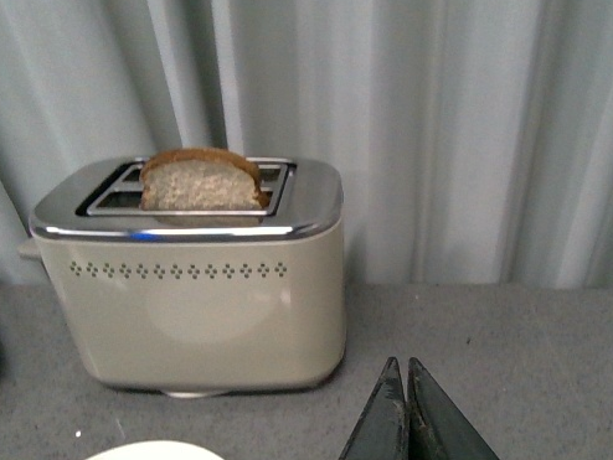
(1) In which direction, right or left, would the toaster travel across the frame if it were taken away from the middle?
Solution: left
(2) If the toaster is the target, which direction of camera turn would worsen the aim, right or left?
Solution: right
